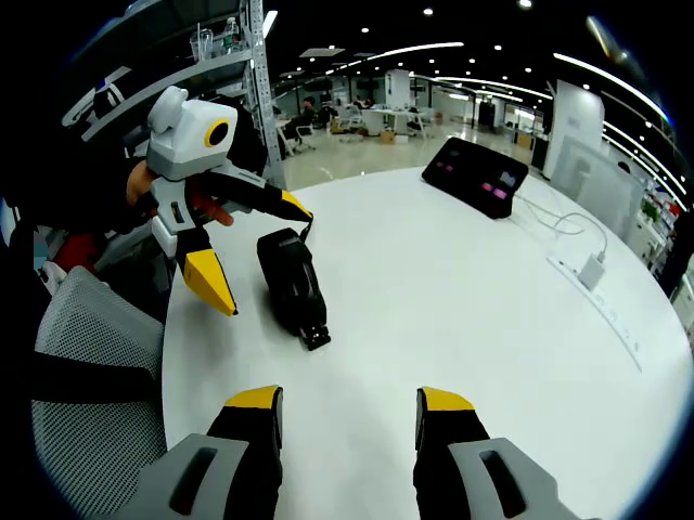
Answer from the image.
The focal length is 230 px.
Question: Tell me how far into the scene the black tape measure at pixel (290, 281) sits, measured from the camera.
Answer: ~20.2 cm.

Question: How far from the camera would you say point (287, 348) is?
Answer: ~21.4 cm.

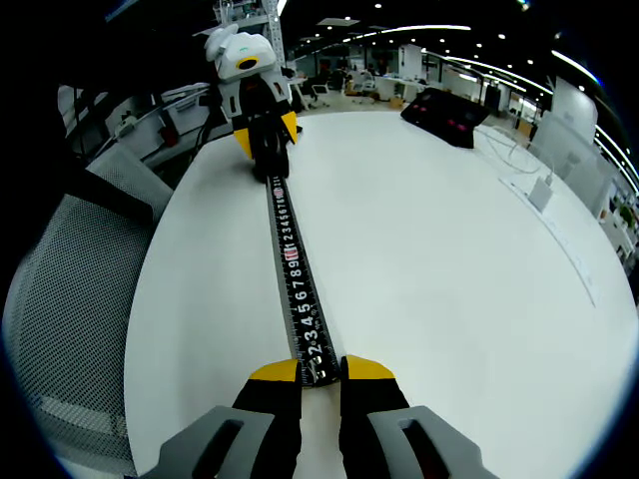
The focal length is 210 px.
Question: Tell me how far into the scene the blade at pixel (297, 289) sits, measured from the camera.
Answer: ~15.3 cm.

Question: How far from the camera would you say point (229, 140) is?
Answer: ~46.0 cm.

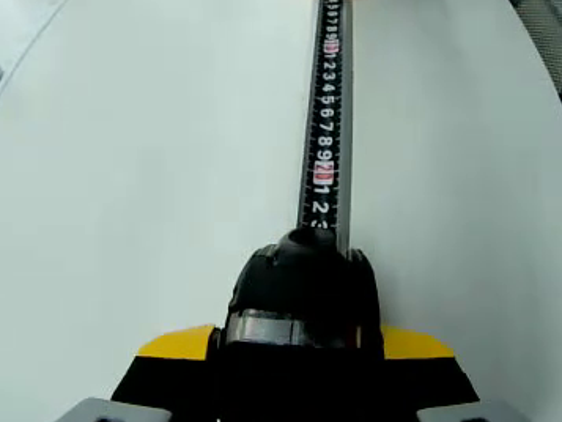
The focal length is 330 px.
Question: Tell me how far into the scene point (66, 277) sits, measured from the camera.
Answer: ~18.7 cm.

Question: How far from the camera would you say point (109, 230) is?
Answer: ~19.6 cm.

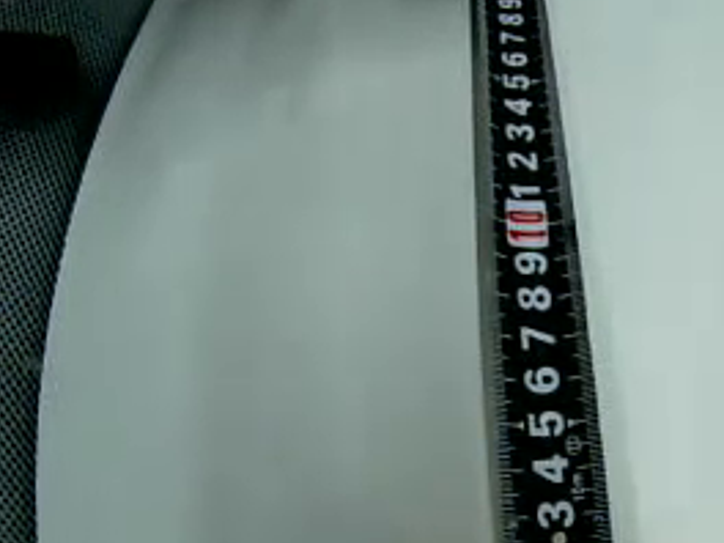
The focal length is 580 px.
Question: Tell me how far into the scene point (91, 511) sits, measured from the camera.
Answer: ~17.5 cm.

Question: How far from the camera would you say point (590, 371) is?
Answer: ~11.4 cm.

